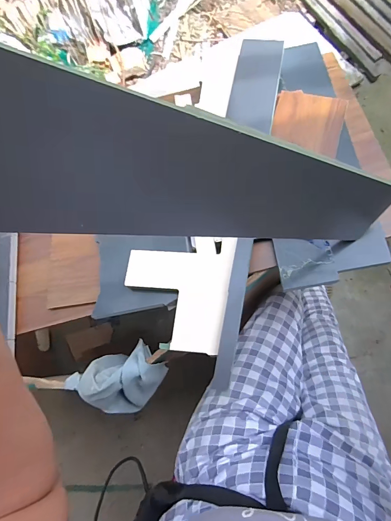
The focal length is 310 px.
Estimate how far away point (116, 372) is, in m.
0.510
